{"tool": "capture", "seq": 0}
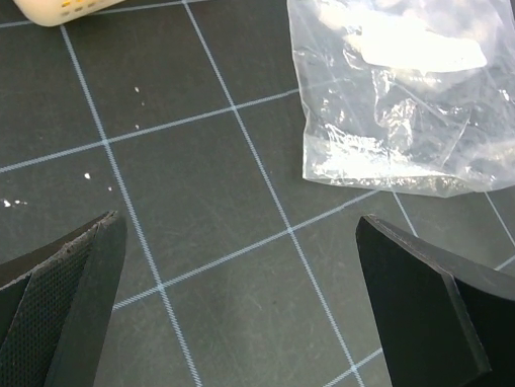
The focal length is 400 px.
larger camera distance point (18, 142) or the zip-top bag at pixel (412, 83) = zip-top bag at pixel (412, 83)
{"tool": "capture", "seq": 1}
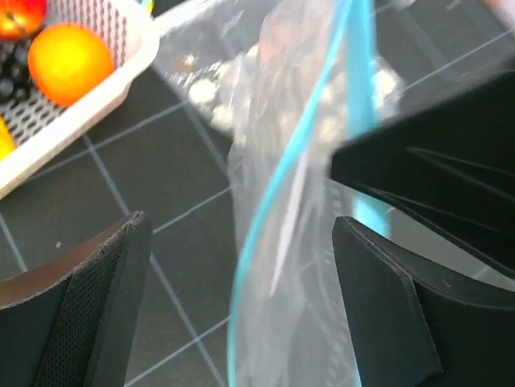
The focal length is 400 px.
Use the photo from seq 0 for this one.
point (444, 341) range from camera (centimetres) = 8.9
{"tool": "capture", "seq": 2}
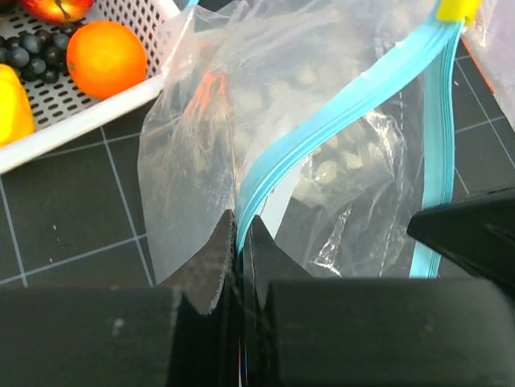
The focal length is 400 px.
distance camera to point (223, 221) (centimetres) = 13.4
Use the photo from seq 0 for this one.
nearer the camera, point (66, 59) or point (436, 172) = point (66, 59)
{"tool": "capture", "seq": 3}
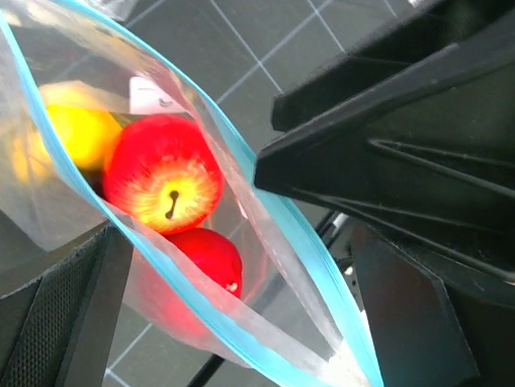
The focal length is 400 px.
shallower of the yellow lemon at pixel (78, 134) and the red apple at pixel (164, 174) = red apple
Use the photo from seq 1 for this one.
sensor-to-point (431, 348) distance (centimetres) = 7.5
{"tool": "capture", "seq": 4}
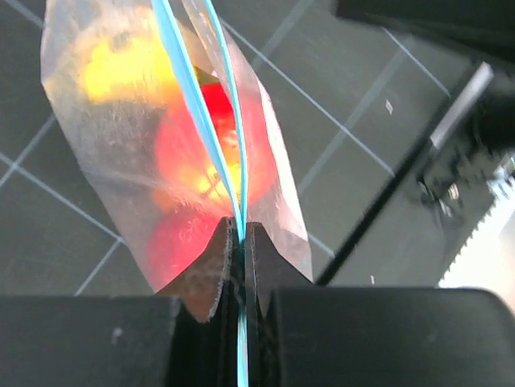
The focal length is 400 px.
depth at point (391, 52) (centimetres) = 39.6
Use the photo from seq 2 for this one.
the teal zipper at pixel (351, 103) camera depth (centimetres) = 12.2
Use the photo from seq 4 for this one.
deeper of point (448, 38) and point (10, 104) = point (10, 104)
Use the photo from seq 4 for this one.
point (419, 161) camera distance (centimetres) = 41.6
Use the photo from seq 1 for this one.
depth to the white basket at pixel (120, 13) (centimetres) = 34.3
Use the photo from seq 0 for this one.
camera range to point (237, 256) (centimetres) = 28.5
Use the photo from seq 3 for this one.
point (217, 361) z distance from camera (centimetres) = 40.5
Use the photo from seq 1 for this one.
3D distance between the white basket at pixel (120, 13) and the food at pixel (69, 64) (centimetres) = 6.3
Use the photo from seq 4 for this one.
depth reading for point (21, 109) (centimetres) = 32.7
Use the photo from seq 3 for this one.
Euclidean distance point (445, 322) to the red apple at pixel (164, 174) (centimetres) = 18.6
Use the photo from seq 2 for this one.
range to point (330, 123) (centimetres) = 12.2
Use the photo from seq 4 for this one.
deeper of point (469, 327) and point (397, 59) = point (397, 59)
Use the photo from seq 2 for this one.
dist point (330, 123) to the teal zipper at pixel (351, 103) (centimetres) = 0.9
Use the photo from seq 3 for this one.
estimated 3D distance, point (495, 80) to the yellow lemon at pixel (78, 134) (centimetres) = 26.7
